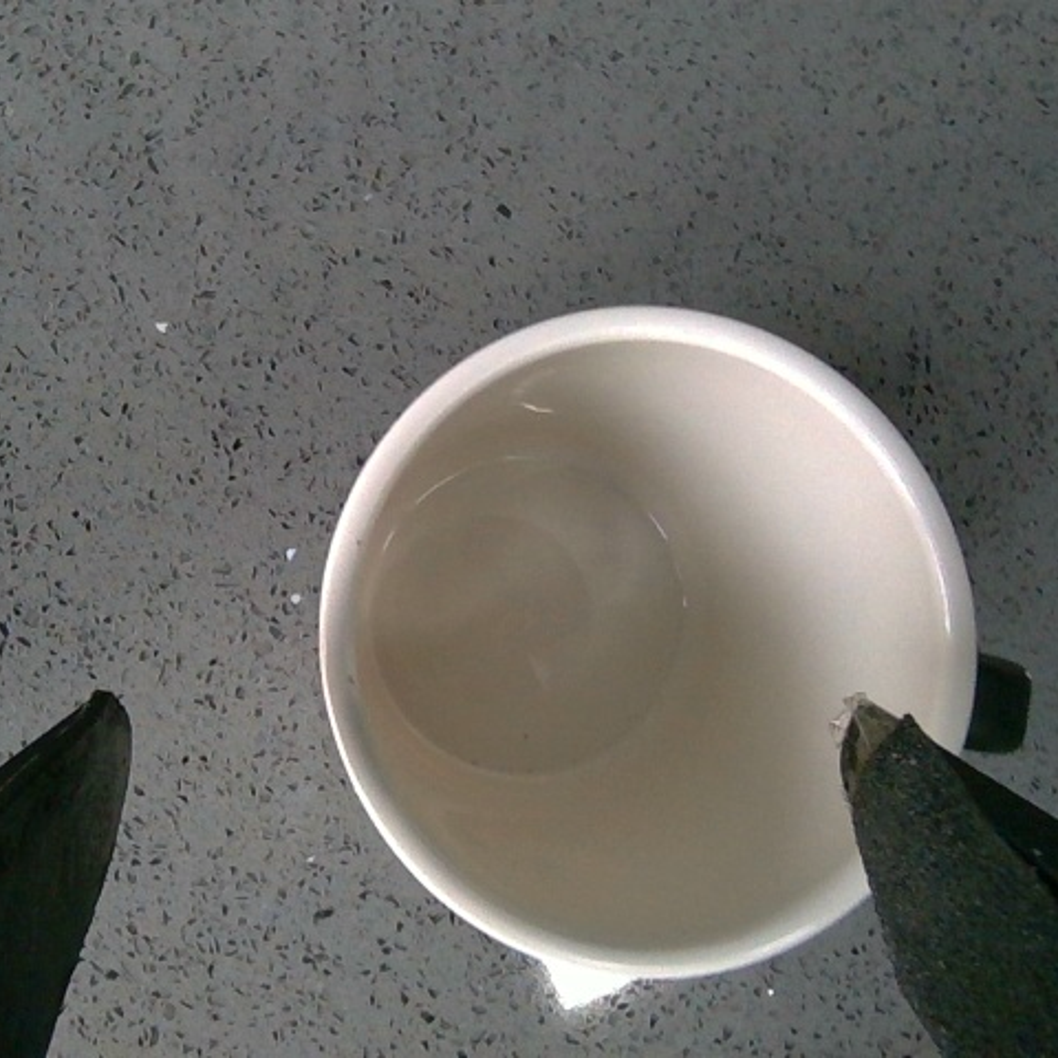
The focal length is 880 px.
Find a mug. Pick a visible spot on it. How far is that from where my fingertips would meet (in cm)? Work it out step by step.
Where the fingertips would meet: pixel (476, 727), depth ≈ 10.2 cm
Mug: pixel (629, 552), depth ≈ 20.5 cm
Ahead = object depth − fingertip depth = 20.5 − 10.2 = 10.3 cm
Right of the fingertips ≈ 4.5 cm
Down from the fingertips ≈ -1.9 cm
Straight-line distance = √(ahead² + right² + down²) = √(10.3² + 4.5² + (-1.9)²) = 11.4 cm
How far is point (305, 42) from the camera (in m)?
0.211
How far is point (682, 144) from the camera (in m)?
0.218
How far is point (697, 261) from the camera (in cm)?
21.6
